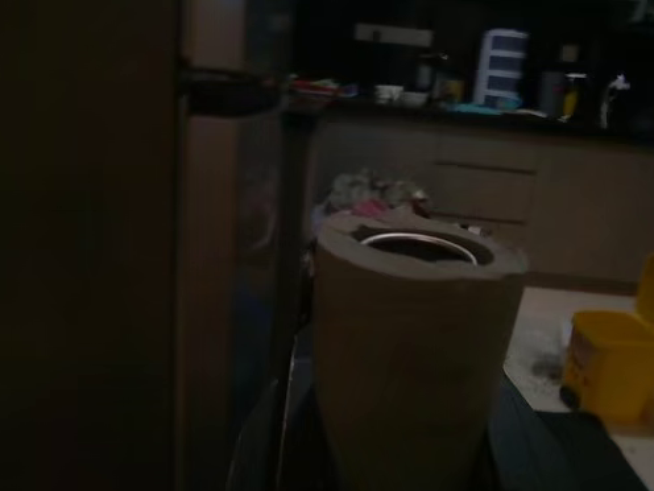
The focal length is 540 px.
Measured from the camera, the surface at (352, 448) is 6.7 centimeters away.
The surface at (206, 65) sits 47.6 centimeters from the camera.
From the camera's viewpoint, the farther of the surface at (385, 475) and the surface at (173, 119) is the surface at (173, 119).
The surface at (446, 446) lies at roughly 6.5 centimeters from the camera.
The surface at (173, 309) lies at roughly 54.9 centimeters from the camera.
Seen from the camera, the surface at (187, 197) lies at a depth of 51.5 centimeters.
